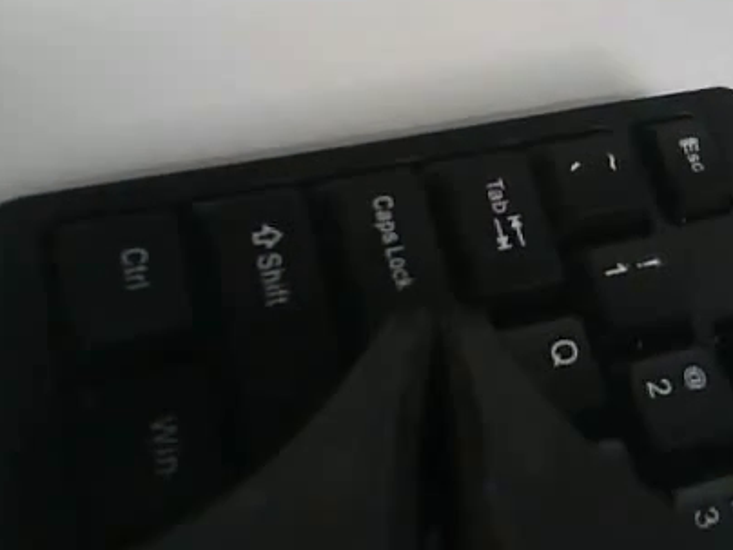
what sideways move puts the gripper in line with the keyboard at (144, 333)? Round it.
Maybe 0.04 meters left.

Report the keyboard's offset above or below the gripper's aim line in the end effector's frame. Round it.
Approximately 0.01 meters up.

